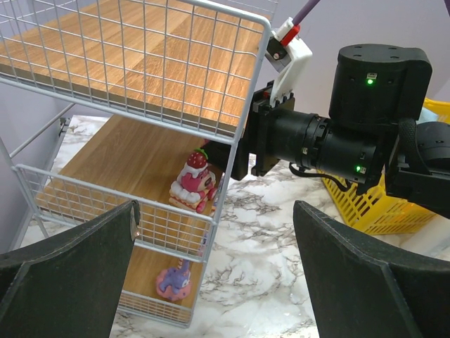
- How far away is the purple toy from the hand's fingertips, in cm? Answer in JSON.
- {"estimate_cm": 36.4}
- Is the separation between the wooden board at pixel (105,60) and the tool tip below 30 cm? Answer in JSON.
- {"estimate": true}
